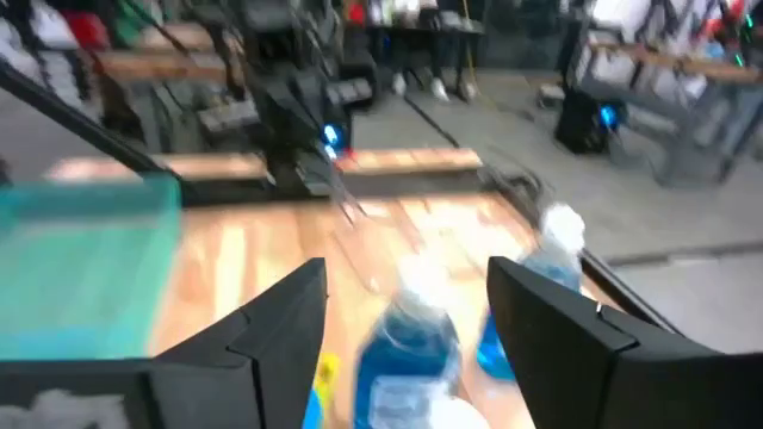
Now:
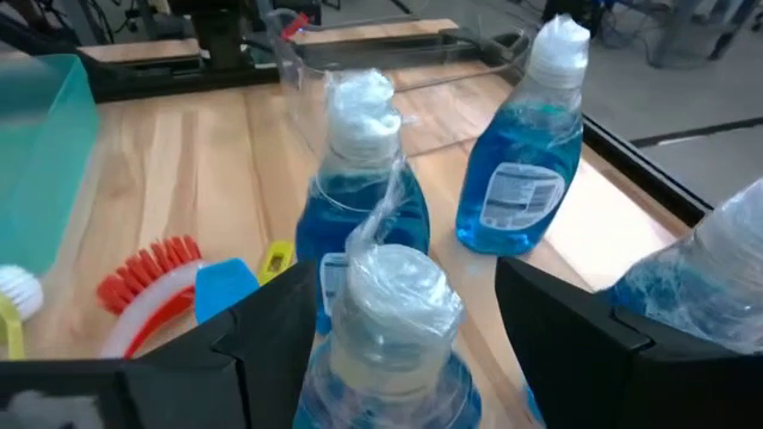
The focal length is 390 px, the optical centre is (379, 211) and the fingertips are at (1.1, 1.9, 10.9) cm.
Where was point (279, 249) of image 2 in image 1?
[329, 362]
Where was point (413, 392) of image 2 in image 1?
out of view
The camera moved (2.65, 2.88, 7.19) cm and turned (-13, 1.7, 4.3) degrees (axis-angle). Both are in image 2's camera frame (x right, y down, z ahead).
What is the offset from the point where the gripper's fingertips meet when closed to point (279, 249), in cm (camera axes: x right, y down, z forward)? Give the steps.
In image 1: (329, 362)
Lens distortion: small
Without the rotation = (329, 362) rotated by (13, -1.7, -4.3) degrees = (328, 271)
Disparity in x = 328 − 279 = 49 px
Pixels from centre = 328 − 379 = -51 px
Depth = (focal length × move right − pixels from centre × move ahead) / disparity = (390 × 2.65 − (-51) × 7.19) / 49 = (1033.5 − (-366.69)) / 49 = 1400.19 / 49 = 28.6 cm
Right of the camera = (x − centre x) × depth / focal length = (279 − 379) × 28.6 / 390 = -7.3 cm
Down from the camera = (y − centre y) × depth / focal length = (249 − 211) × 28.6 / 390 = 2.8 cm
Offset = (right, down, depth) − fingertips = (-7.3, 2.8, 28.6) − (1.1, 1.9, 10.9) = (-8.4, 0.9, 17.7) cm
Would closing now pinch that exact spot? no
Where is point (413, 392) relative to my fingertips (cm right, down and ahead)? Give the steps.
In image 1: out of view, so can't triangulate
Depth by eye ≈ 9.6 cm
Right of the camera = (x − centre x) × depth / focal length = (413 − 379) × 9.6 / 390 = 0.8 cm
Down from the camera = (y − centre y) × depth / focal length = (392 − 211) × 9.6 / 390 = 4.5 cm
Offset = (right, down, depth) − fingertips = (0.8, 4.5, 9.6) − (1.1, 1.9, 10.9) = (-0.3, 2.6, -1.3) cm
Would closing now pinch that exact spot? no
